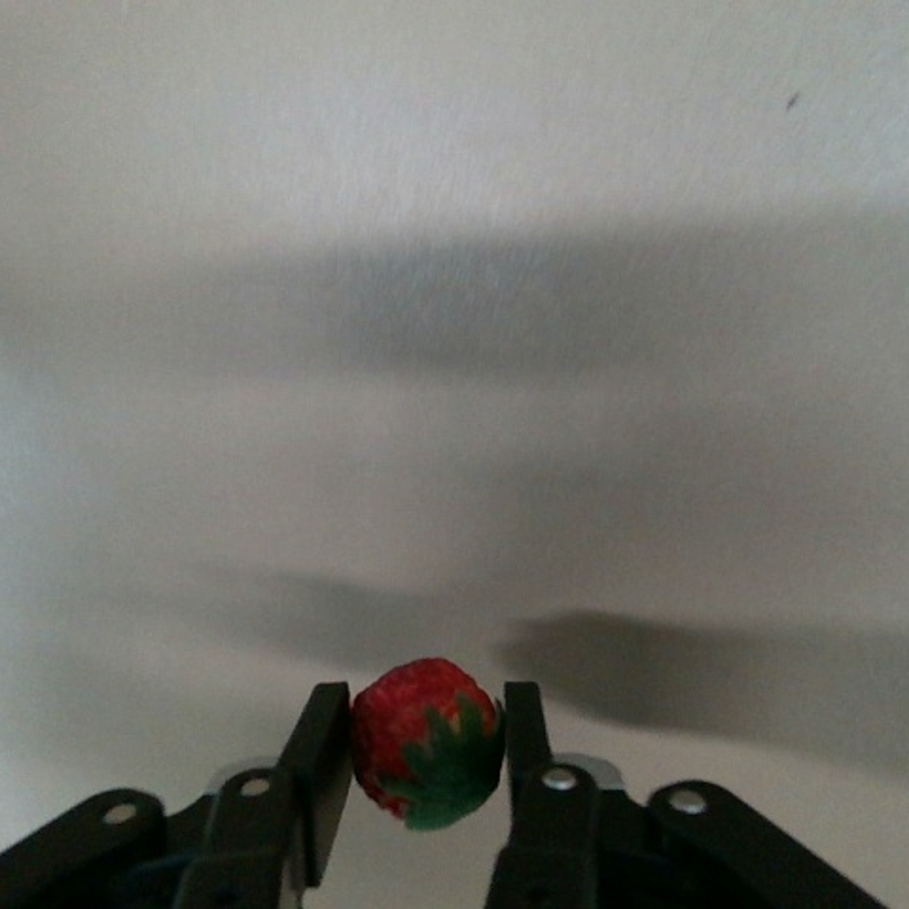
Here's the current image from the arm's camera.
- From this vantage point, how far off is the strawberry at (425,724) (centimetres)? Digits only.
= 12.7
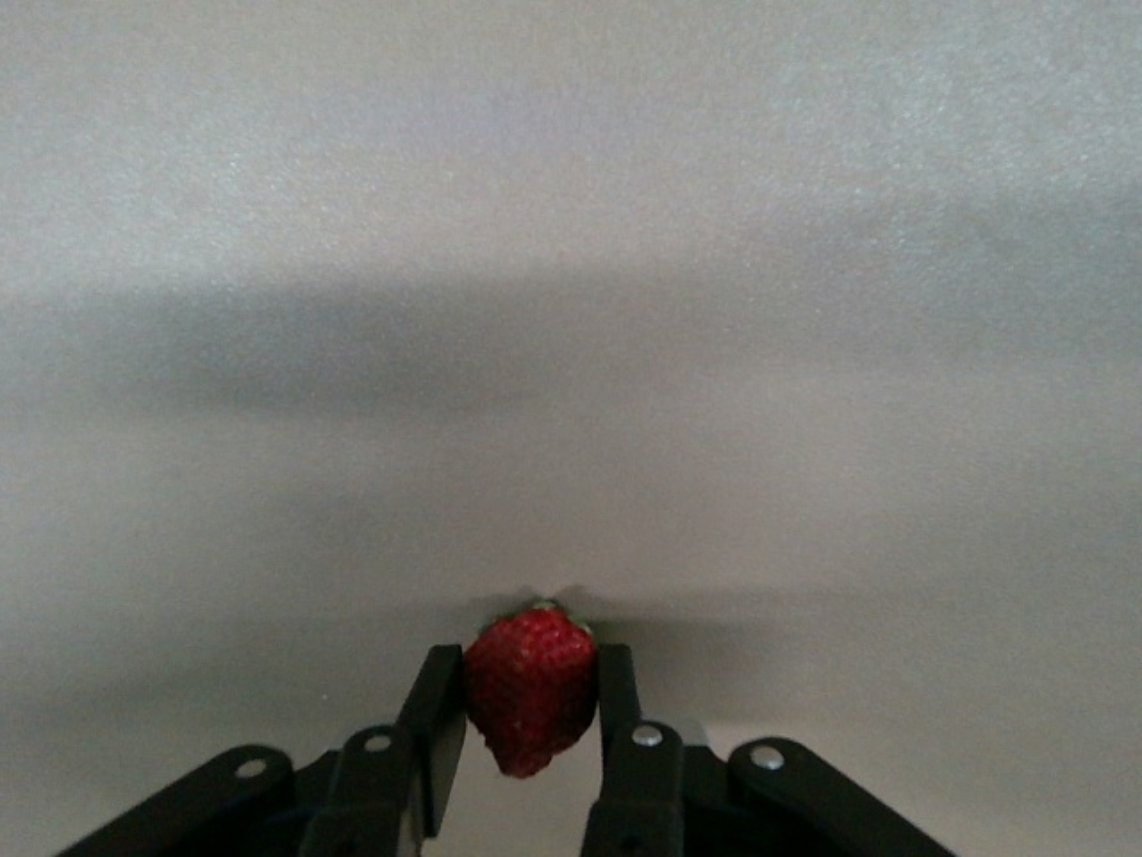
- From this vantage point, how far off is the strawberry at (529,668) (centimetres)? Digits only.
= 14.1
